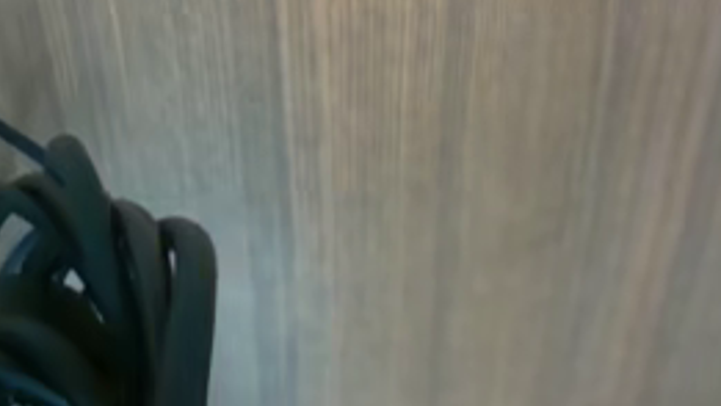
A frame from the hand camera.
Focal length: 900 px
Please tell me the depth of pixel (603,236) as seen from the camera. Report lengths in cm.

35.8 cm

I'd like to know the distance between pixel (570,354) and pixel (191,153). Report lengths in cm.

19.8 cm

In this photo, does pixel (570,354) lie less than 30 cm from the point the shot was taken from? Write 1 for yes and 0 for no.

0

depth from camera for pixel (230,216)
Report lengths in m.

0.283 m

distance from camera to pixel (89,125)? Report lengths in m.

0.245 m

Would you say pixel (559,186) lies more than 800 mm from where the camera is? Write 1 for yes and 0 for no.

0

